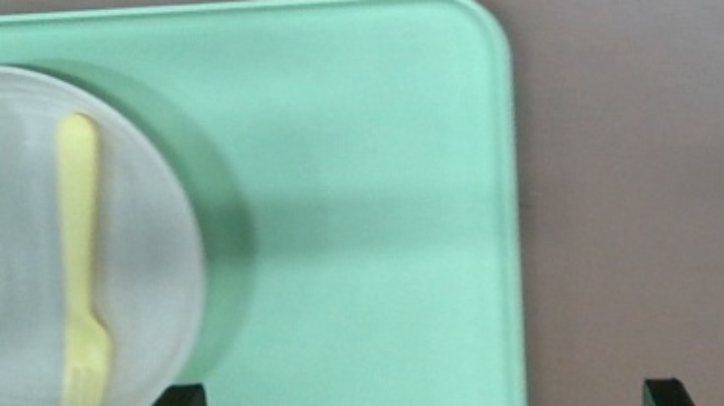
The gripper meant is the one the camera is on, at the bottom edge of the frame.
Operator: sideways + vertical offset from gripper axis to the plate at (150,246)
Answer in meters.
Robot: The alignment correction needed for the plate at (150,246) in the tool frame is 0.155 meters left and 0.028 meters down.
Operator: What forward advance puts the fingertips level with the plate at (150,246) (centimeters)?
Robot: For the fingertips to be even with the plate at (150,246), the arm must advance 21.6 centimeters.
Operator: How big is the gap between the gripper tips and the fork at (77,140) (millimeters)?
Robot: The distance from the fingertips to the fork at (77,140) is 279 millimeters.
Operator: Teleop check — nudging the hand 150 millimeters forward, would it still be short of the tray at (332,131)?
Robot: yes
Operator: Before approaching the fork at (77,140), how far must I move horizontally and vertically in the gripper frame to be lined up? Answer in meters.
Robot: To line the gripper up with the fork at (77,140) in its own frame, it should move 0.184 meters left and 0.028 meters up.
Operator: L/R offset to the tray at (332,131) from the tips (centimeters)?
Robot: The lateral shift required before the jaws line up with the tray at (332,131) is 5.9 centimeters left.
